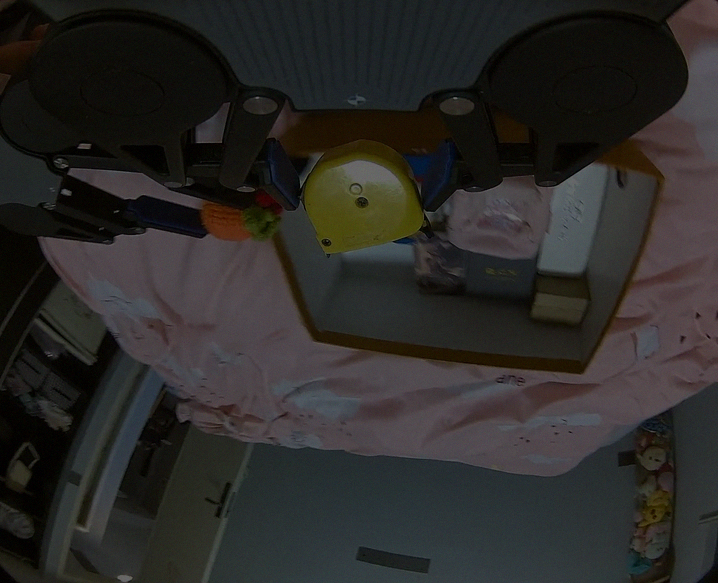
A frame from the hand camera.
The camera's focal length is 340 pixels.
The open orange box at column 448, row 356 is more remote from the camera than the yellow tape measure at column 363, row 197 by 18.5cm.
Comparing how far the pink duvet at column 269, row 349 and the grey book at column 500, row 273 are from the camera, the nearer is the grey book.
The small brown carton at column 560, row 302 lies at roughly 29.6cm from the camera.
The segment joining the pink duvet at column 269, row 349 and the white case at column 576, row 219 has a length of 55.9cm.
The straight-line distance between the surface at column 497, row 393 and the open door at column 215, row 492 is 200.6cm.
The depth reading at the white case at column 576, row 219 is 26.1cm.
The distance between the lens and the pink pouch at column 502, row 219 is 26.6cm.
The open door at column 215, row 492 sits 169.9cm from the camera.
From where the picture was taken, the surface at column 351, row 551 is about 148.6cm away.
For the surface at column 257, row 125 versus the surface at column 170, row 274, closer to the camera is the surface at column 257, row 125.
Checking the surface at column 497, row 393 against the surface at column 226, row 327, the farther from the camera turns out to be the surface at column 497, row 393.
